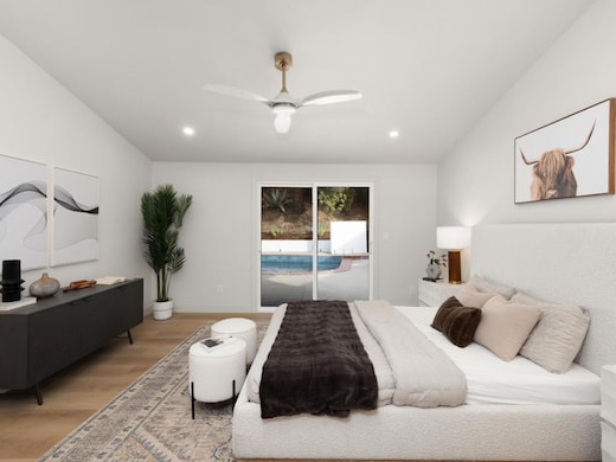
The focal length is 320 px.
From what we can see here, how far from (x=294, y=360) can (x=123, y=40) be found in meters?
2.91

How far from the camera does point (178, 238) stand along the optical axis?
5045 millimetres

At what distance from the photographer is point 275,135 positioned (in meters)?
4.23

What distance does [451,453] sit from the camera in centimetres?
174

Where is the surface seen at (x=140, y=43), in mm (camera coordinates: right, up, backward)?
(-1413, 1585, -2759)

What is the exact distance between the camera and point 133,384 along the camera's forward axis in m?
2.72

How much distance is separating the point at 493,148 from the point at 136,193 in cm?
466

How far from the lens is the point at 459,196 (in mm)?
4200

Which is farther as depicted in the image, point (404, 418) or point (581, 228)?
point (581, 228)

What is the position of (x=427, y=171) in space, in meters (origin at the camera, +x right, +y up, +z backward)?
(1.90, 0.95, -5.00)

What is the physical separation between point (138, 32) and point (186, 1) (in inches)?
22.6

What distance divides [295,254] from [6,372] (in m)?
3.53

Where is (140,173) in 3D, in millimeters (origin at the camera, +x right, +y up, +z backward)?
(-2446, 837, -4734)

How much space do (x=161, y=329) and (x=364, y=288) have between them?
3010 mm

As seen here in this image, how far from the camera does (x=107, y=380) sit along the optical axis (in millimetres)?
2812

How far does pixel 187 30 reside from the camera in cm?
261

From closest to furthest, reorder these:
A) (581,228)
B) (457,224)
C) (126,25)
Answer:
1. (581,228)
2. (126,25)
3. (457,224)

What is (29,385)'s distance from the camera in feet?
7.46

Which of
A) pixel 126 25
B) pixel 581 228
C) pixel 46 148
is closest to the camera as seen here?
pixel 581 228

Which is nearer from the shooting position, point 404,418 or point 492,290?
point 404,418

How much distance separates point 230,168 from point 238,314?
2287 millimetres

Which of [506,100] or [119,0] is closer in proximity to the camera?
[119,0]

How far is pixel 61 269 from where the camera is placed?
130 inches
